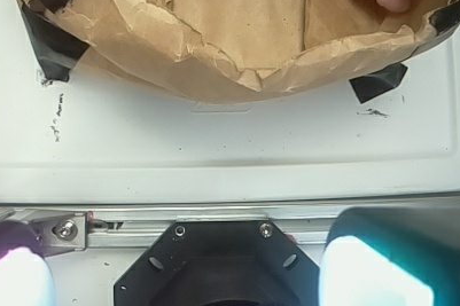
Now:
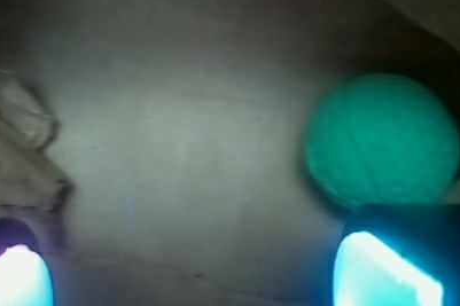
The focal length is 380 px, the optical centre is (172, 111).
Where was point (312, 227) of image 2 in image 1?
out of view
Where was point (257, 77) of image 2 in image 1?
out of view
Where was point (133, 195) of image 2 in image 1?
out of view
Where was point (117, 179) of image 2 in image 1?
out of view
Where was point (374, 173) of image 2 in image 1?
out of view
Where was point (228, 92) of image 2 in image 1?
out of view
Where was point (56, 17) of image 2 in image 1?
out of view
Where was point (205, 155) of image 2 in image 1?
out of view
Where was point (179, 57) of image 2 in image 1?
out of view
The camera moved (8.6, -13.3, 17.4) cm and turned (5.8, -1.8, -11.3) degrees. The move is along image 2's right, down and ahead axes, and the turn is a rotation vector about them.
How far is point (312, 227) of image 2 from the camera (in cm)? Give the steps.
Match in image 1: out of view, so can't triangulate
Depth by eye ≈ 12.5 cm
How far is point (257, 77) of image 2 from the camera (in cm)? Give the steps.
Match in image 1: out of view, so can't triangulate
Depth by eye ≈ 13.0 cm
